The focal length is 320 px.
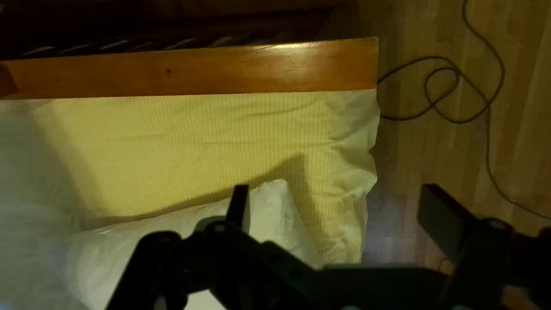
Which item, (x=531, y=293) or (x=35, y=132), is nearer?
(x=531, y=293)

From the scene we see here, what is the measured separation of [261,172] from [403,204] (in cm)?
115.2

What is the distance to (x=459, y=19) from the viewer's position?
111.6 centimetres

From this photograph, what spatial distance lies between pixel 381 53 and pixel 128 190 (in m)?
1.016

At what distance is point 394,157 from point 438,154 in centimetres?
18.0

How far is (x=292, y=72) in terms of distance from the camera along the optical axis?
0.417 meters

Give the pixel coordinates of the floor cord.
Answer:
(488, 103)

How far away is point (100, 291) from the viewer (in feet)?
2.202

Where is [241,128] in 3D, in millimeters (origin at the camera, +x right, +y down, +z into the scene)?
(-68, -54, 586)

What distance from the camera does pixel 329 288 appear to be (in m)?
0.077

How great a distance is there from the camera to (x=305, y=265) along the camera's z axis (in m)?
0.089

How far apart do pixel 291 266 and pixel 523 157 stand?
1.586 meters

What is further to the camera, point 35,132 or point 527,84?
point 527,84

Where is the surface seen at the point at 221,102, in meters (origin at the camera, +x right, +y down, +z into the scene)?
(-0.103, -0.099, 0.572)

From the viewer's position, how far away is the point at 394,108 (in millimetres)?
1318

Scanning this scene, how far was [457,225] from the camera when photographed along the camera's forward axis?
12.8 centimetres

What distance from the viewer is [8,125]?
2.308ft

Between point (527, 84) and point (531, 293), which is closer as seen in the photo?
point (531, 293)
